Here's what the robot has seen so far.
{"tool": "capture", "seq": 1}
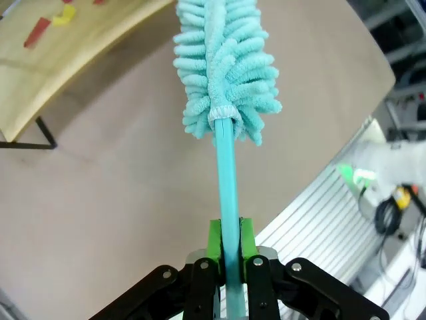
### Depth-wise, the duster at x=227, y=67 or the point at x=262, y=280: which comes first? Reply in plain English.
The point at x=262, y=280 sits closer.

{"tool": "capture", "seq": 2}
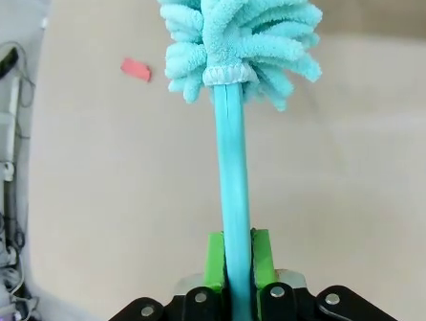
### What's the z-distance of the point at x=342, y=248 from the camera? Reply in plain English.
I'd say 13.9 inches.

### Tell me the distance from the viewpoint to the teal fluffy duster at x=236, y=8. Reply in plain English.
Close to 4.3 inches.

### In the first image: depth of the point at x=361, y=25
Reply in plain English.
Roughly 20.5 inches from the viewpoint.

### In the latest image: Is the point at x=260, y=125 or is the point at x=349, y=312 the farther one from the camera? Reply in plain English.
That's the point at x=260, y=125.

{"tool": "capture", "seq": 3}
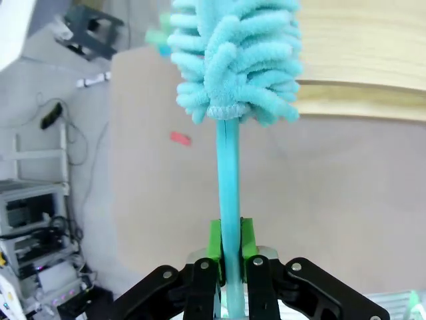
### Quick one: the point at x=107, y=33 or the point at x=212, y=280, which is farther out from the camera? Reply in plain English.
The more distant is the point at x=107, y=33.

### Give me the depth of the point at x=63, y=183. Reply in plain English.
It's roughly 68.3 inches from the lens.

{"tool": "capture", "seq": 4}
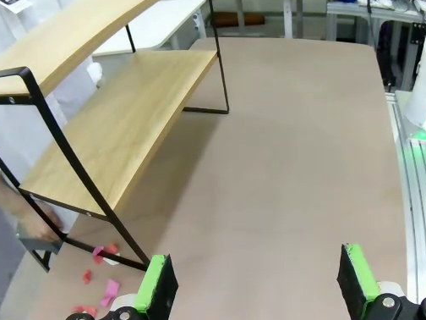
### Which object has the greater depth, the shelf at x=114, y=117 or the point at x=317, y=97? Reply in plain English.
It's the point at x=317, y=97.

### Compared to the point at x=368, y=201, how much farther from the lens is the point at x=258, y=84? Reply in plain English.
Around 11.6 inches, I think.

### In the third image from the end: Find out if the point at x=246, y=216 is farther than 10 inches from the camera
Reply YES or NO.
NO

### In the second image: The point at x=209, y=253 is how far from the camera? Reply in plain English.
That's 5.0 inches.

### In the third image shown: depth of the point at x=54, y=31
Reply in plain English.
45.9 inches from the camera.

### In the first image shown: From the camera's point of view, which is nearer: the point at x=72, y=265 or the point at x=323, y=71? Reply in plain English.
Closer: the point at x=72, y=265

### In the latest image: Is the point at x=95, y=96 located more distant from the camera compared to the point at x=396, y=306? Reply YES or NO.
YES

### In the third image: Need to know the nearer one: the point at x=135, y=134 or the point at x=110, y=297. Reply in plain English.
The point at x=135, y=134 is closest.

